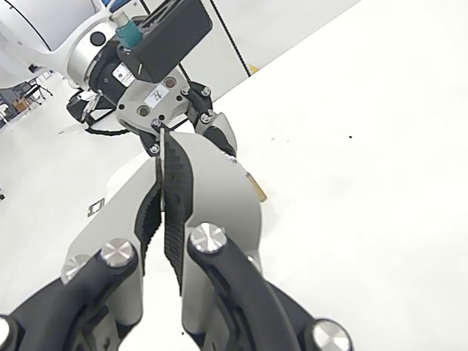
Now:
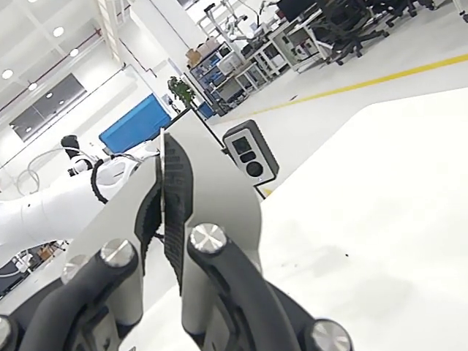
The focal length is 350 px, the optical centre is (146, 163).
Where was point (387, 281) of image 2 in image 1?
[392, 167]
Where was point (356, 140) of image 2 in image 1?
[382, 12]
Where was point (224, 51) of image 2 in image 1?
out of view
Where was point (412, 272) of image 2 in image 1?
[425, 161]
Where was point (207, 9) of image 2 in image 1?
out of view
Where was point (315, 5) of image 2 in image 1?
out of view
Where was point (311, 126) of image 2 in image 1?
[313, 5]
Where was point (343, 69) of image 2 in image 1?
out of view
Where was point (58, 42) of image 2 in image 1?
out of view
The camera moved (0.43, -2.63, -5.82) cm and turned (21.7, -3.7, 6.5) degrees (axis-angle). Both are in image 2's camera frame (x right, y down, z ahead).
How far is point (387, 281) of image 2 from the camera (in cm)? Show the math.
Match in image 1: (392, 167)
Lens distortion: too large to triangulate
Estimated depth ≈ 30.4 cm
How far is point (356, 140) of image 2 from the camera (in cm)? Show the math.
Match in image 1: (382, 12)
Lens distortion: too large to triangulate
Estimated depth ≈ 57.5 cm
